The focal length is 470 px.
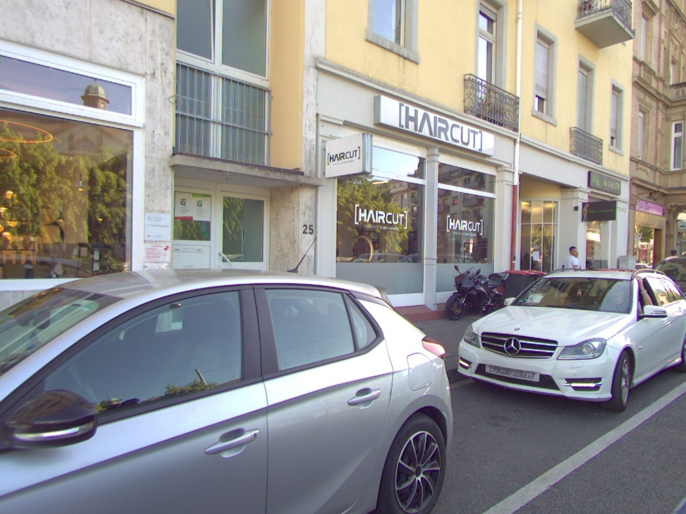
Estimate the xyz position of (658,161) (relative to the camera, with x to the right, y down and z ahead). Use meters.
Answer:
(13.44, -3.93, 20.64)

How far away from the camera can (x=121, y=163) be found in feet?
22.3

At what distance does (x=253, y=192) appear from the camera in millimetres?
8074

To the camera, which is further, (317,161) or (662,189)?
(662,189)

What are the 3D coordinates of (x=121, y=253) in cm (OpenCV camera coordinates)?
(-324, -5, 674)

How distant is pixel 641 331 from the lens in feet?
17.4

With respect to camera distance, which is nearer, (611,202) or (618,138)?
(611,202)

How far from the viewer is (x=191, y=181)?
7.29 meters

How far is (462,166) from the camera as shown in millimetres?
12444

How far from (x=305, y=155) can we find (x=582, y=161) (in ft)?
37.1

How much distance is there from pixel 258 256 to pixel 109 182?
273cm

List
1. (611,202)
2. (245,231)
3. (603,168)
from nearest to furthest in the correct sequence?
(245,231)
(611,202)
(603,168)

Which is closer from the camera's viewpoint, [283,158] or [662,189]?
[283,158]

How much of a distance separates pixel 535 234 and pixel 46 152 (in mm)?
15803

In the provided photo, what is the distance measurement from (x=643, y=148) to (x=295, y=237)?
1840 cm

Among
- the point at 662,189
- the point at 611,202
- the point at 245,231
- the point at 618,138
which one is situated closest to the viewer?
the point at 245,231

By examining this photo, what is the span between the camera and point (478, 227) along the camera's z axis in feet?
38.2

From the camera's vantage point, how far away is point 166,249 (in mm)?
6171

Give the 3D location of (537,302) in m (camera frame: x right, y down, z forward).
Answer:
(2.57, 0.58, 6.32)

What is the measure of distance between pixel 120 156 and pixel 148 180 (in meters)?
1.36

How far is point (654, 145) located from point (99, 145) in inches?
845

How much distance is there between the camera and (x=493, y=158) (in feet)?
38.7

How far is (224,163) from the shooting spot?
21.3ft
